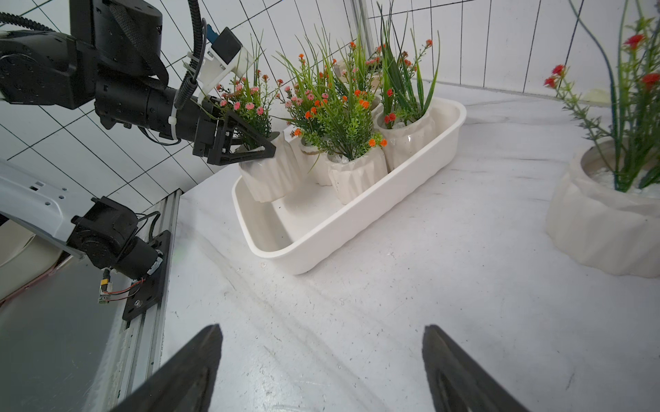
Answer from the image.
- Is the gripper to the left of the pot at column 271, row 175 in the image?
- No.
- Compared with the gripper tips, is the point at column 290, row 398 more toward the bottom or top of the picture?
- Bottom.
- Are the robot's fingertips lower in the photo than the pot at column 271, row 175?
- Yes.
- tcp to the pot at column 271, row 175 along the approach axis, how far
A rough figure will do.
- 27 cm.
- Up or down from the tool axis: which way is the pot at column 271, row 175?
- Down.
